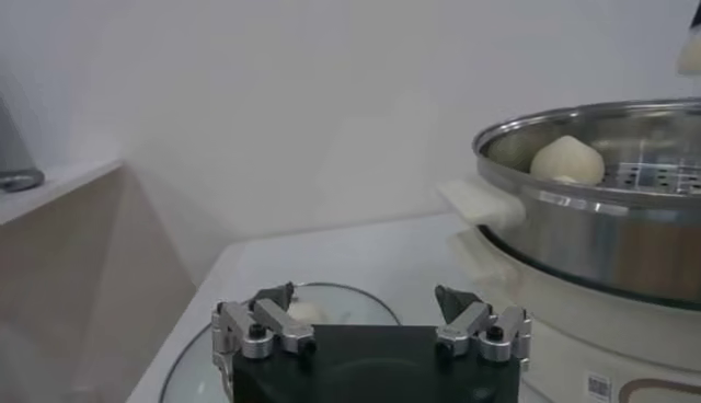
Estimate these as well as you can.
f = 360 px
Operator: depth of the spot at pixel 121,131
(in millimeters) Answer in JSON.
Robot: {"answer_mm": 654}
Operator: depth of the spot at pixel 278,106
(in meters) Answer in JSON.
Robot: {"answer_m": 0.632}
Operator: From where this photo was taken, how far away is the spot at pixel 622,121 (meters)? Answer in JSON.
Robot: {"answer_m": 0.415}
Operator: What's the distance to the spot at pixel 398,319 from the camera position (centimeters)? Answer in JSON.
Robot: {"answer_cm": 45.8}
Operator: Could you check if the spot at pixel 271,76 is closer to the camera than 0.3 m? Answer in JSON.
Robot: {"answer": false}
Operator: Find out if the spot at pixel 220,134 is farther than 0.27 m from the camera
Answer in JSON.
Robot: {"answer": true}
